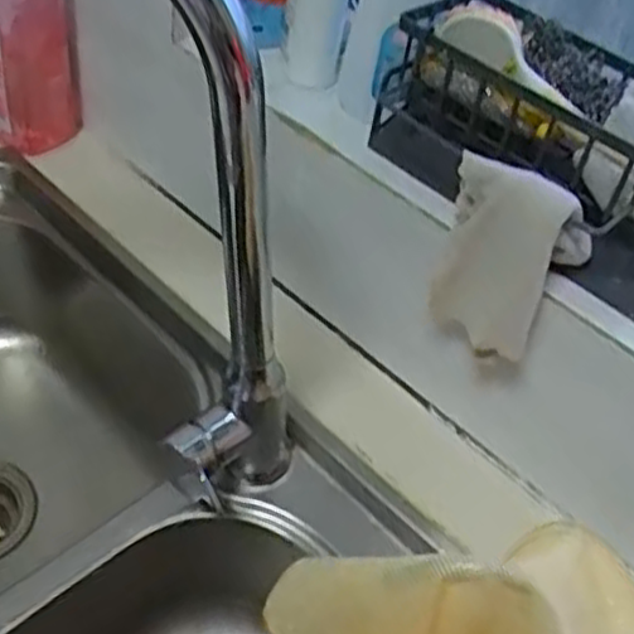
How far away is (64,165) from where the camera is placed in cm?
82.4

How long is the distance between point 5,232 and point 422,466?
0.453 m

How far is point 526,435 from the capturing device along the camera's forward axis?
613 millimetres

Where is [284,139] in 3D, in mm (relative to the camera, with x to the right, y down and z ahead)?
(-25, -135, 658)

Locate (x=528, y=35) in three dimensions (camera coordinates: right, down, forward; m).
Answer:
(0.144, -0.191, 0.592)

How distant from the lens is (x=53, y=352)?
0.885 meters

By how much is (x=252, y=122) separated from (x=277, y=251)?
0.242 m

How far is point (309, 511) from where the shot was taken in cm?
67.4

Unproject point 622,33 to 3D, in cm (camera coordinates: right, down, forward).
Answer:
(20.9, -19.5, 60.2)

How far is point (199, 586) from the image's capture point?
66.2cm

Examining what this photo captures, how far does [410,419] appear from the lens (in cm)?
78.9

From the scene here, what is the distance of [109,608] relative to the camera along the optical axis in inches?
25.14

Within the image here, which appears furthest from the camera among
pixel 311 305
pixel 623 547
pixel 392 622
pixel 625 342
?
pixel 311 305

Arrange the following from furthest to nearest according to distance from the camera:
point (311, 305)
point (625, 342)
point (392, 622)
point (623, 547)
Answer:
point (311, 305), point (623, 547), point (625, 342), point (392, 622)

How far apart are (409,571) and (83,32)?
2.121 feet

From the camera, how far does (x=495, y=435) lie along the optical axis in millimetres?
638

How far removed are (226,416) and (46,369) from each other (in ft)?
1.166

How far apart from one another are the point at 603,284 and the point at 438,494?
0.329 m

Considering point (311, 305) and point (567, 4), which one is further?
point (311, 305)

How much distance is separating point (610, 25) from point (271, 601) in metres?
0.442

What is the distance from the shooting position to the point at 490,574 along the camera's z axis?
408 millimetres

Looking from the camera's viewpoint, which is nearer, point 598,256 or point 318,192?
point 598,256

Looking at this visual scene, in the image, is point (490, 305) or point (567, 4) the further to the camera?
point (567, 4)
